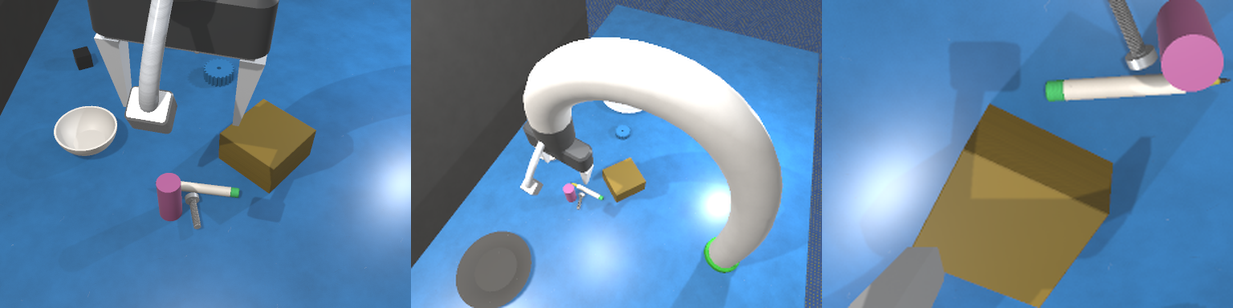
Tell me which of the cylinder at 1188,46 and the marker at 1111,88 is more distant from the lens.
the marker

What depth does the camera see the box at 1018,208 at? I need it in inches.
11.8 in

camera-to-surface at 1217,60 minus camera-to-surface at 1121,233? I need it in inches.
-6.3 in

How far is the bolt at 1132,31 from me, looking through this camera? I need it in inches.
10.2 in

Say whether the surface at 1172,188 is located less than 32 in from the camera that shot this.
yes

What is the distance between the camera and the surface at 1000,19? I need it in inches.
11.3 in

